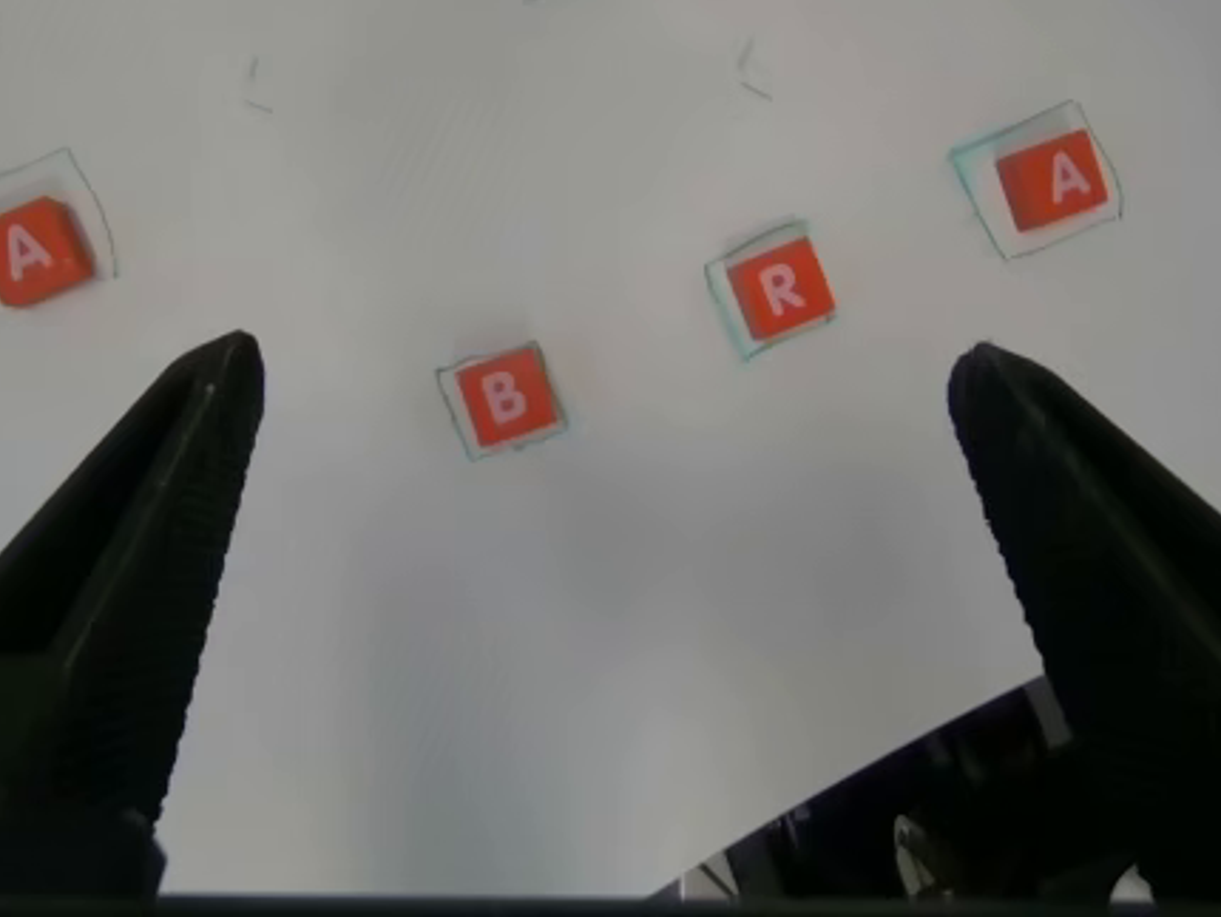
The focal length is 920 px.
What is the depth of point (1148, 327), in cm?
36.2
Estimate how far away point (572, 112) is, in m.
0.344
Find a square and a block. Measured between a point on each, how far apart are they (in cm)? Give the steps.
Square: at (1029, 222), depth: about 34.7 cm
Block: at (29, 248), depth: about 31.9 cm
Gap in the image plane: about 36.5 cm
Depth gap = 34.7 - 31.9 = 2.8 cm
Distance = sqrt(gap in the image plane^2 + depth gap^2) = sqrt(36.5^2 + 2.8^2) = 36.6 cm
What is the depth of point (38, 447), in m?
0.335
